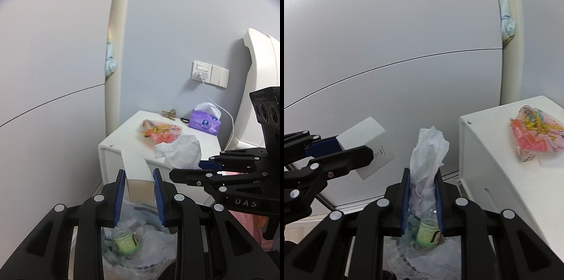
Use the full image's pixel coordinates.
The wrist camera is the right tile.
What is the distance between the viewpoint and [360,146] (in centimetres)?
11.7

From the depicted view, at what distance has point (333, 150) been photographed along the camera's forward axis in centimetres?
13.4

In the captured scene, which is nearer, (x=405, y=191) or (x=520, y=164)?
(x=405, y=191)

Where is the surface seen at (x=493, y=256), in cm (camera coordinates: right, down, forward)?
(2.6, 4.4, 4.1)

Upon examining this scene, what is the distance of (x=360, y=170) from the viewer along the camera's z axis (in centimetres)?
12.7

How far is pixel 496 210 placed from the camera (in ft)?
0.988

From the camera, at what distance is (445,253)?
30.5 centimetres

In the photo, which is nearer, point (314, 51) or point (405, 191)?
point (405, 191)

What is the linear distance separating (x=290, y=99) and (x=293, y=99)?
1.6 cm

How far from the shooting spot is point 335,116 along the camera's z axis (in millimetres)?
404

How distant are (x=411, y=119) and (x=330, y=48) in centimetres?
32.6

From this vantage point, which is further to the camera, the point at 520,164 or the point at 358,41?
the point at 358,41

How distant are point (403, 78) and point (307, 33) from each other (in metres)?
0.308

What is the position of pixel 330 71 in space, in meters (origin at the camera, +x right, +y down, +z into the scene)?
(-0.246, -0.181, 0.325)

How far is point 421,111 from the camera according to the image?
1.580 feet

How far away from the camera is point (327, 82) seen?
0.340 meters

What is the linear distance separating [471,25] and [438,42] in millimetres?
125

